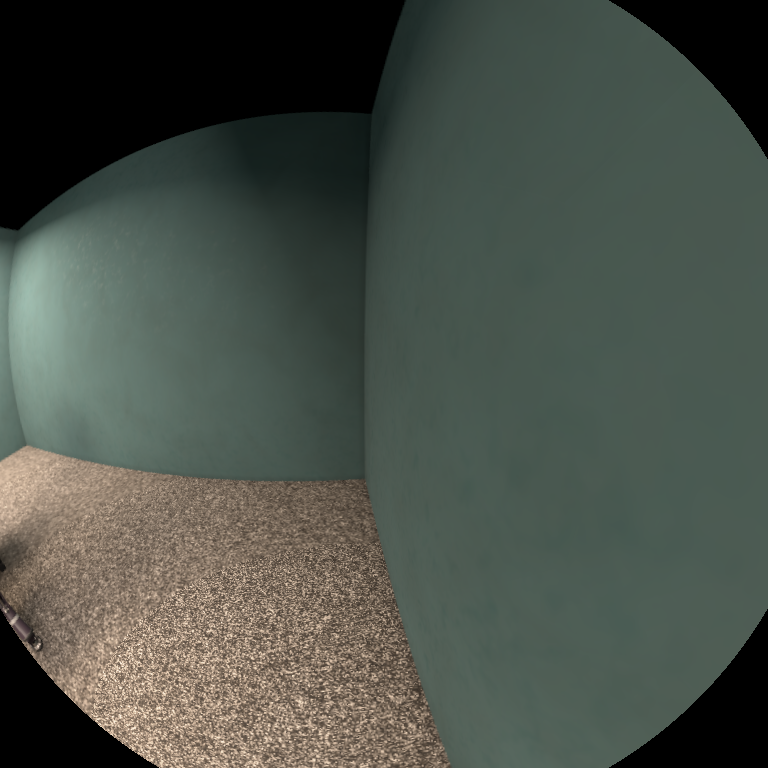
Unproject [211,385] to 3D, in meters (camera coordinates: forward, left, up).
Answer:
(1.627, 1.219, -0.011)

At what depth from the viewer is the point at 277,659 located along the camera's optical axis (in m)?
0.568

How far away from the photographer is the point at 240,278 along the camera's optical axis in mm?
1517

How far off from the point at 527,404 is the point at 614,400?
0.112m

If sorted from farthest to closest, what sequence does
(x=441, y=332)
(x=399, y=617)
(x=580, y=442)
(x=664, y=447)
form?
(x=399, y=617) → (x=441, y=332) → (x=580, y=442) → (x=664, y=447)

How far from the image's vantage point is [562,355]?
0.206 metres

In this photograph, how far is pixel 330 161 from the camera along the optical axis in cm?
142.7

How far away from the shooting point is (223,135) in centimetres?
117.8

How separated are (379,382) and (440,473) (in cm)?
74.0

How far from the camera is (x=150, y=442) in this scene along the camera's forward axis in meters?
1.597

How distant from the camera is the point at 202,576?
0.879 m

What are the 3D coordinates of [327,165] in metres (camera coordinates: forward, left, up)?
(1.432, 0.401, 1.552)

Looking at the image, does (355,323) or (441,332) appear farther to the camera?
(355,323)

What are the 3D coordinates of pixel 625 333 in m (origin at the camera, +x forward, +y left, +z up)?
(0.136, -0.175, 0.037)

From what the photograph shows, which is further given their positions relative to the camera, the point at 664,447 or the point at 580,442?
the point at 580,442

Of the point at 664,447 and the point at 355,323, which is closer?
the point at 664,447

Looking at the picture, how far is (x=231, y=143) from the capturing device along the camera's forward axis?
1221mm

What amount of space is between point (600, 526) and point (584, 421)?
3.62 inches

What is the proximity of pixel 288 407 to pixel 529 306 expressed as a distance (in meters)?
1.740

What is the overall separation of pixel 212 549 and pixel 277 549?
0.391 meters

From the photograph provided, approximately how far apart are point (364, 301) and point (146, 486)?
2265 mm

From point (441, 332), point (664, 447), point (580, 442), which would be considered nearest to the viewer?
point (664, 447)

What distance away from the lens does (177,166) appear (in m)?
1.159
